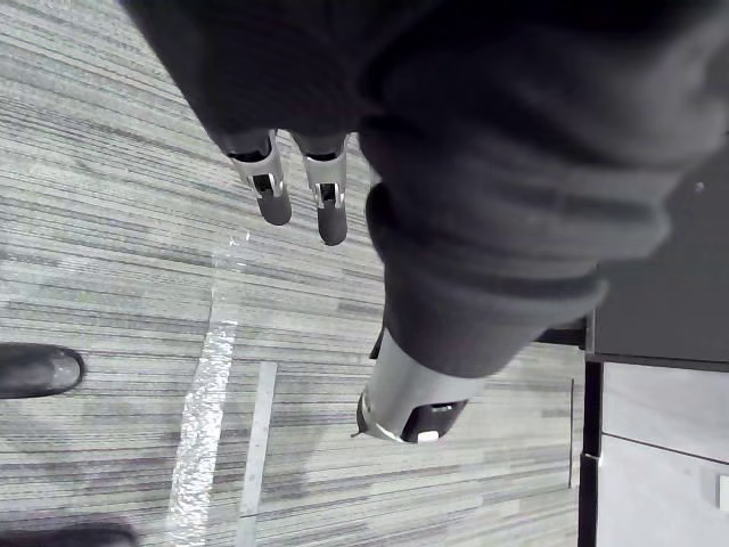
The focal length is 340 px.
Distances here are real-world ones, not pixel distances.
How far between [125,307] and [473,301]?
58.5 cm

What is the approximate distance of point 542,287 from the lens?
0.067m

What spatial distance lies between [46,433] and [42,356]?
0.103 metres

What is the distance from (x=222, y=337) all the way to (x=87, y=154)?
32.9 centimetres

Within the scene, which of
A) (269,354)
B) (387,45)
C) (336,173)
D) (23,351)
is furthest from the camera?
(269,354)

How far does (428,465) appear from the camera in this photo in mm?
765

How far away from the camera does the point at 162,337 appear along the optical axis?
52.8 cm

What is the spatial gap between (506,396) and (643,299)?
40.6 cm

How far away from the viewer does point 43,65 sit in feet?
1.550

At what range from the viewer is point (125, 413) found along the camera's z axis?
49.9 centimetres

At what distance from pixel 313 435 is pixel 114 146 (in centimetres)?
57.1

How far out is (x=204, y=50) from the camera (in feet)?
0.217

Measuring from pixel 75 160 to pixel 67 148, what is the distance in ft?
0.058

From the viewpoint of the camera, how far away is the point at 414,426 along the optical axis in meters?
0.127

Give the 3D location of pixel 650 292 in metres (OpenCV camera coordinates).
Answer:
(0.500, 0.009, 0.622)

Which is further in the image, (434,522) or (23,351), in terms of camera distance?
(434,522)

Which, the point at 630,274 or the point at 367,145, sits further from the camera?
the point at 630,274

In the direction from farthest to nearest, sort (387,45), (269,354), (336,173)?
(269,354)
(336,173)
(387,45)

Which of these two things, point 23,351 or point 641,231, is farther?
point 23,351

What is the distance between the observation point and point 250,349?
59.0 cm

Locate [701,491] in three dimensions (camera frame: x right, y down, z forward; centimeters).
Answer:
(78.6, 49.0, 81.6)

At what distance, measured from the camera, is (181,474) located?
1.735ft

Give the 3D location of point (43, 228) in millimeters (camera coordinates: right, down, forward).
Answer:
(-449, -81, 466)
